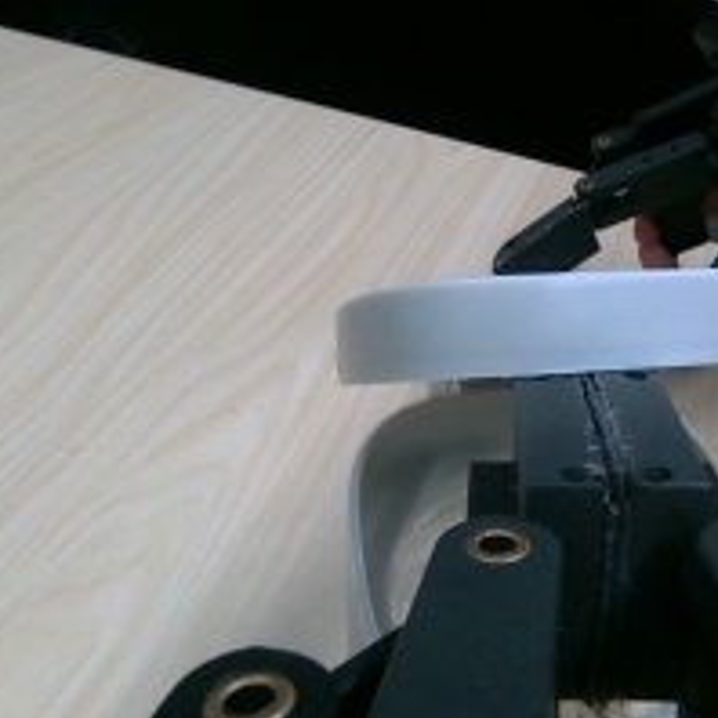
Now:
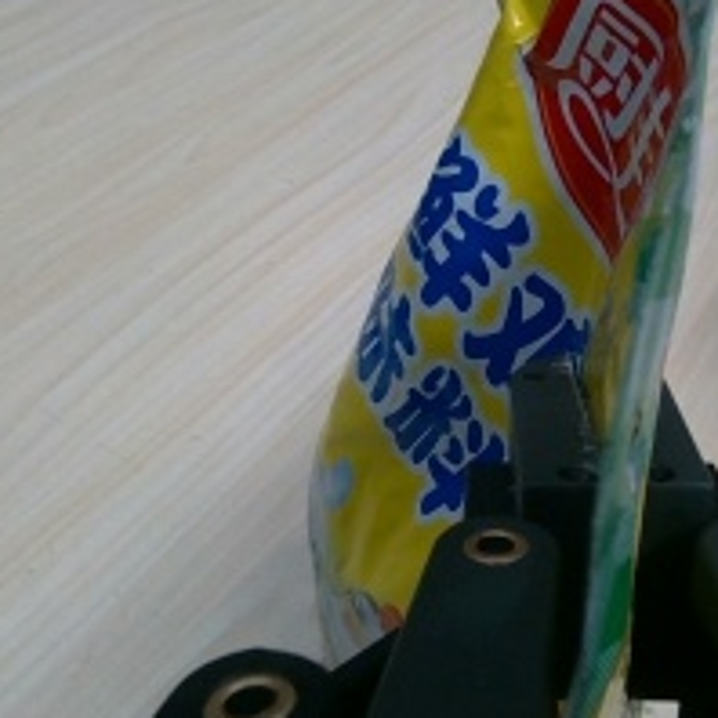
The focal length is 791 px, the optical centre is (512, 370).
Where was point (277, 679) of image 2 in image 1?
on the gripper
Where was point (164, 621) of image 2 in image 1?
out of view
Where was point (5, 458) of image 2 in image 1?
out of view
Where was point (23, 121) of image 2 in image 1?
out of view
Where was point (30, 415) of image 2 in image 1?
out of view
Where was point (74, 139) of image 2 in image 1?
out of view
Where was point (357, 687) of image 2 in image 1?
on the gripper
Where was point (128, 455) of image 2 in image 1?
out of view
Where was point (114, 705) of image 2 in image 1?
out of view
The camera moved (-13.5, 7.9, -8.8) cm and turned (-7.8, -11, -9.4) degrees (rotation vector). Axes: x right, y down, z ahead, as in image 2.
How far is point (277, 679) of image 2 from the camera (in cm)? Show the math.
Match in image 1: it moves with the camera, so can't triangulate
Depth ≈ 6.0 cm
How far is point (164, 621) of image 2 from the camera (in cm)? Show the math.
Match in image 1: out of view, so can't triangulate
Depth ≈ 22.1 cm
